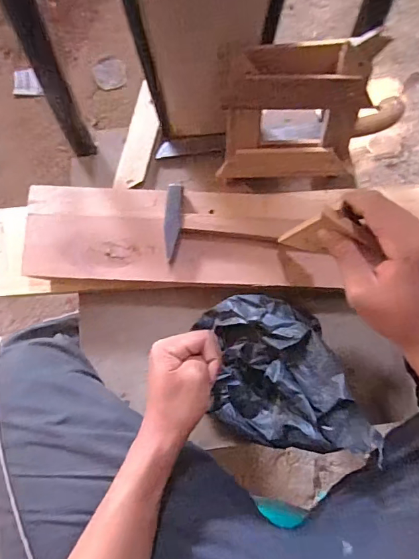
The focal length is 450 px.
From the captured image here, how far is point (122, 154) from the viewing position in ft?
1.949

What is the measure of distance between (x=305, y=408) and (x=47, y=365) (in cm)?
28.0

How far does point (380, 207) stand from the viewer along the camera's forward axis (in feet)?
1.073

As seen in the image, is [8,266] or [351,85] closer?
[351,85]

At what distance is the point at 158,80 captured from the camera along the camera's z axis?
52.5 cm

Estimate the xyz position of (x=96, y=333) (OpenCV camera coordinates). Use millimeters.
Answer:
(-139, 66, 547)

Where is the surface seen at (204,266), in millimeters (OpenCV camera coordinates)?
(-6, -15, 525)

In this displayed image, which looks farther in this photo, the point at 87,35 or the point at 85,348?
the point at 87,35

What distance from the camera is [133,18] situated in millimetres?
457

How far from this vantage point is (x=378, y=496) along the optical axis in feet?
1.341

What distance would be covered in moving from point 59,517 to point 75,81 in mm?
941

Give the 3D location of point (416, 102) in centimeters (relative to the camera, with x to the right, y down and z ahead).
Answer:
(51.1, -43.6, 112.6)

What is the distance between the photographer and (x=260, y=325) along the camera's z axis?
49.5 cm

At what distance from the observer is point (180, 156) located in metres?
0.604

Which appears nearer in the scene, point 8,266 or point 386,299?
point 386,299

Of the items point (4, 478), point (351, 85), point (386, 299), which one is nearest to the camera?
point (386, 299)

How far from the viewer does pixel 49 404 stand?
45.1 centimetres

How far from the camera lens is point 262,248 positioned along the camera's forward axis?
0.526 meters

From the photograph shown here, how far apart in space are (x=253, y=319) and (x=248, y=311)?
1.7cm

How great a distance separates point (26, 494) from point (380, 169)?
99.5cm

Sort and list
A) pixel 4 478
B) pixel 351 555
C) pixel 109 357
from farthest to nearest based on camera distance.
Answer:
pixel 109 357 > pixel 4 478 > pixel 351 555

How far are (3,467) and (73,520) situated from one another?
8.4cm

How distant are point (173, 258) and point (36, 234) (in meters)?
0.161
